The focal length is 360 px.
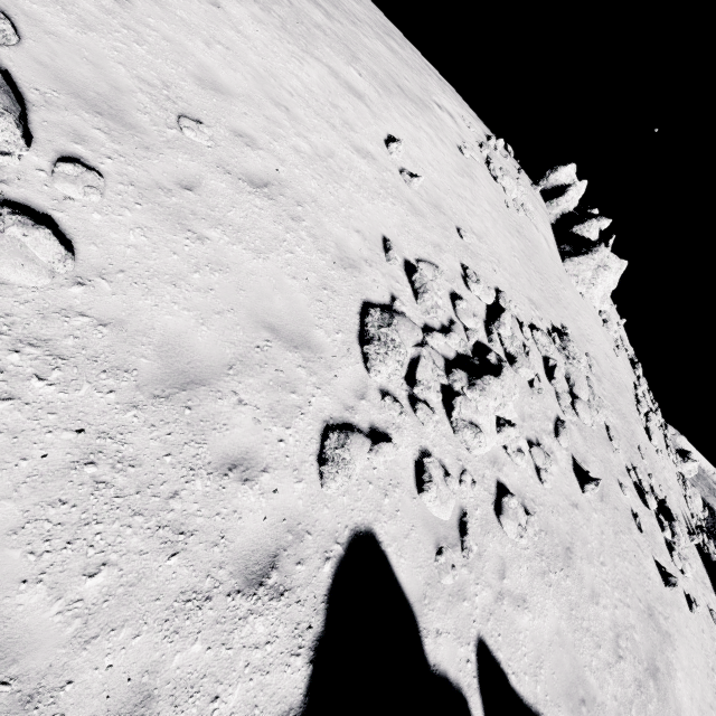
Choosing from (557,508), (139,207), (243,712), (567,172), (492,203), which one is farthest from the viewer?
(567,172)

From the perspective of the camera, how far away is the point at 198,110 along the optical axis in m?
6.27

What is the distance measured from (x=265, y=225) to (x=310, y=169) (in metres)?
2.55

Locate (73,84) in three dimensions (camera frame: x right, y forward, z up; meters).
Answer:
(-3.85, 4.84, 3.69)

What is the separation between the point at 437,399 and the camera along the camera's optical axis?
23.5 feet

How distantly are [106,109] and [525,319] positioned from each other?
1255cm

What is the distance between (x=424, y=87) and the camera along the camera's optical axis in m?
16.3

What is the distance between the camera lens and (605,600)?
8.71 metres

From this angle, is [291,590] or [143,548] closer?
[143,548]

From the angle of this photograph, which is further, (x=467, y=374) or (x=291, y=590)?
(x=467, y=374)

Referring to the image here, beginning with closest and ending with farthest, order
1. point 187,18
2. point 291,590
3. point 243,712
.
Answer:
point 243,712
point 291,590
point 187,18

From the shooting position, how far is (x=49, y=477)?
3.00m

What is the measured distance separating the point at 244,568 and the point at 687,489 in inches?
1688

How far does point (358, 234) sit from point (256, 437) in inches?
211

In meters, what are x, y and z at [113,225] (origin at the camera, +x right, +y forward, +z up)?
(-2.97, 4.35, 1.61)

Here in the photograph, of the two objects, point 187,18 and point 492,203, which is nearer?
point 187,18

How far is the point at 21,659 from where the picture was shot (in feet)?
8.18

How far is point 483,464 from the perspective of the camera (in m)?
7.46

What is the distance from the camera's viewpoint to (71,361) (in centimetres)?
346

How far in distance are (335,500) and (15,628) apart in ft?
10.0

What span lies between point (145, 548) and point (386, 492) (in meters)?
3.19

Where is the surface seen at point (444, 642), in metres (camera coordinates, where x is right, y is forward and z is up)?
(1.20, 4.96, -3.94)

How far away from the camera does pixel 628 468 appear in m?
15.1
